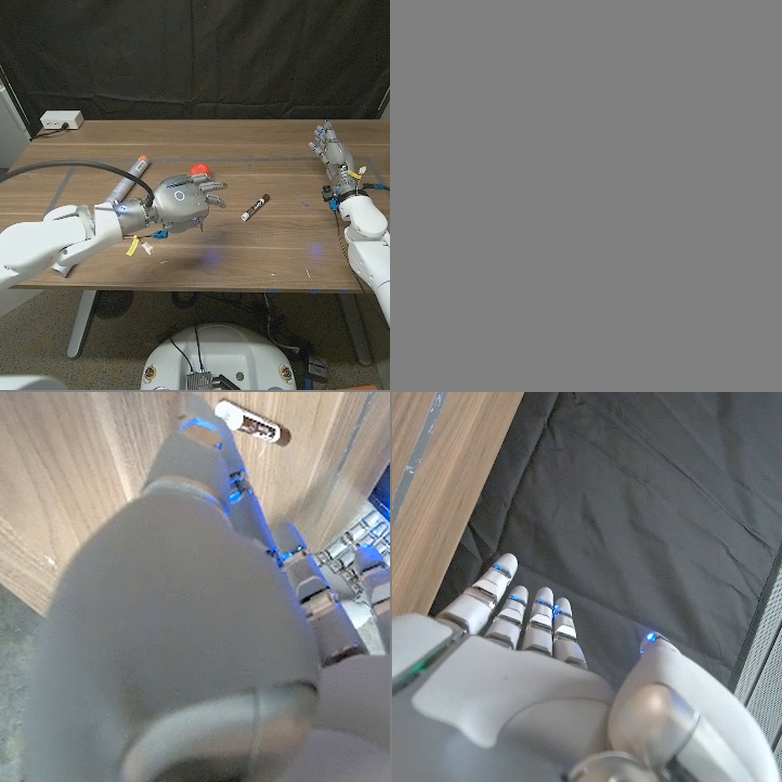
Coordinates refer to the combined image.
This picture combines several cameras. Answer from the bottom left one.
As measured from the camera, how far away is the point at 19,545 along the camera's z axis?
0.29 m

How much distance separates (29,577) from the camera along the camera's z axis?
0.33 m

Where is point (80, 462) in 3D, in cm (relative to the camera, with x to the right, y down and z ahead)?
(-7.3, -7.7, 26.6)

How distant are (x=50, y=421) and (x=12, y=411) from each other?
0.069ft

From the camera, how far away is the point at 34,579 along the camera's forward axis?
333 millimetres

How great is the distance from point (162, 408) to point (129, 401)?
0.094 ft

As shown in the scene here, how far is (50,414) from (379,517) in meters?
0.94

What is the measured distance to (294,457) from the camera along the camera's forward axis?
460 mm

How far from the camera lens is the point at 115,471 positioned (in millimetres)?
291

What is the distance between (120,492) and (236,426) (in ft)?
0.36

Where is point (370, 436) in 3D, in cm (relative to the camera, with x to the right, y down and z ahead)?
(30.4, -24.2, 58.2)

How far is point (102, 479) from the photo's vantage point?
0.952 feet

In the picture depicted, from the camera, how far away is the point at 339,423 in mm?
466

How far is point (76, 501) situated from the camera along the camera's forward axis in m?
0.29

